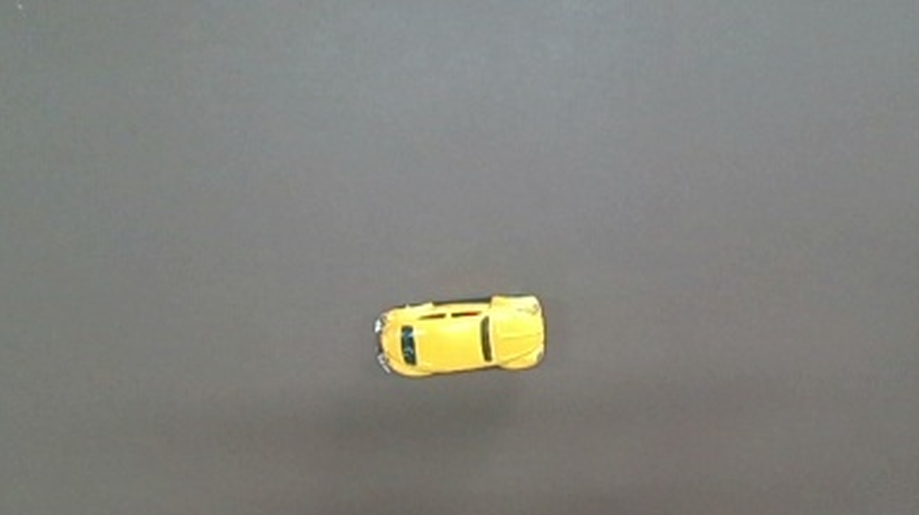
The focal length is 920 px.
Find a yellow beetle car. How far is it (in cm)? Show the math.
Location: (466, 335)
Opposite edges: (379, 342), (542, 330)
Apparent size = √((542 − 379)² + (342 − 330)²) = 163 px
True size ≈ 10.6 cm
Depth = focal length × true size ÷ apparent size = 920 × 10.6 ÷ 163 = 59.8 cm
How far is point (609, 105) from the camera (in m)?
0.586
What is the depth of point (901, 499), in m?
0.642
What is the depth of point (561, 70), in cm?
58.1
